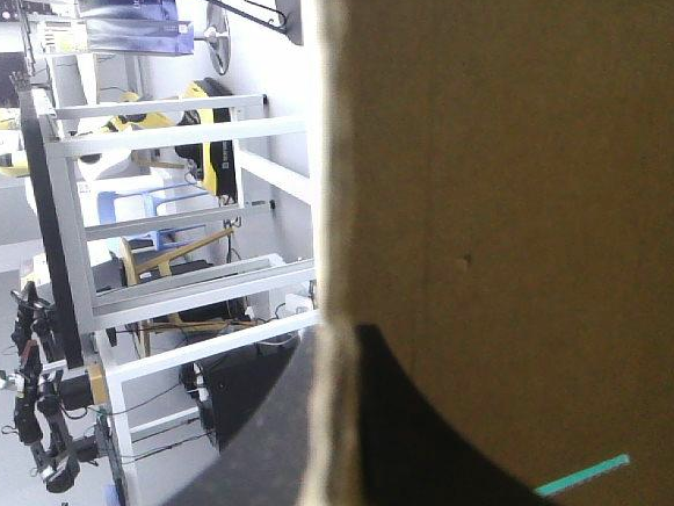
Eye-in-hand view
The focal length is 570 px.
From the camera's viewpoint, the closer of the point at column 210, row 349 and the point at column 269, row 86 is the point at column 210, row 349.
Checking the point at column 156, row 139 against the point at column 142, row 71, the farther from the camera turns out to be the point at column 142, row 71.
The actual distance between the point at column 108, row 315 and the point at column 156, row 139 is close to 1.8 feet.
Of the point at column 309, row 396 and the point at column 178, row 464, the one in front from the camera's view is the point at column 309, row 396.
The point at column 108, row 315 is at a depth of 5.8 feet.
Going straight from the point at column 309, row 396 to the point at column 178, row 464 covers 9.5 feet.
